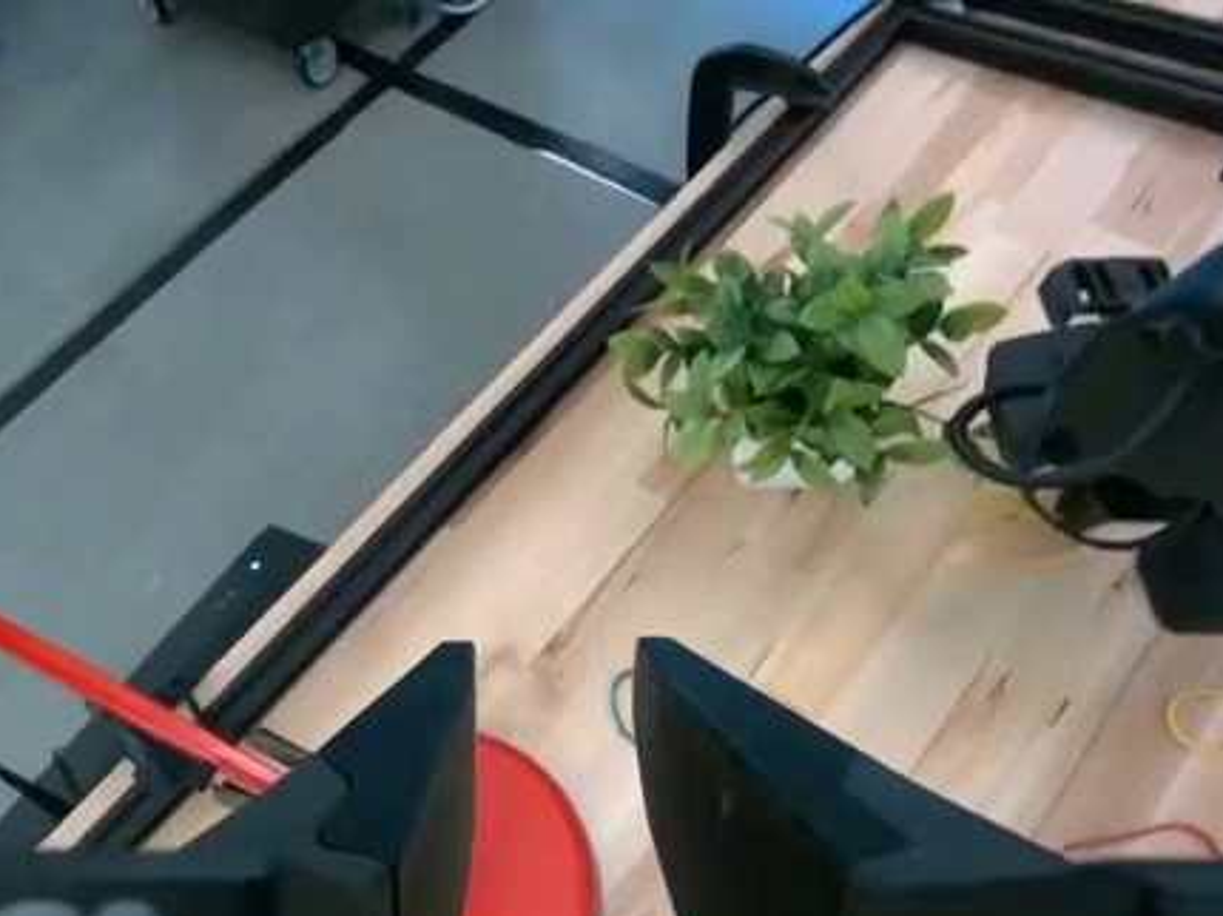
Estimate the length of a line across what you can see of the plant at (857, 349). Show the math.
Actual size ≈ 15.3 cm
Edge pixels: (665, 418), (990, 303)
Apparent size = √((990 - 665)² + (418 - 303)²) = 345 px
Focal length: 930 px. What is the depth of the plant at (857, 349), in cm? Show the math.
Distance from the camera = focal length · actual size / apparent size = 930 · 15.3 / 345 = 41.2 cm
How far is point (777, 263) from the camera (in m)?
0.595
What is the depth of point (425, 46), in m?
2.232
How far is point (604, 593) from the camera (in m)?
0.501
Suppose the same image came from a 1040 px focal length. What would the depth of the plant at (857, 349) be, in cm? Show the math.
Distance from the camera = focal length · actual size / apparent size = 1040 · 15.3 / 345 = 46.1 cm
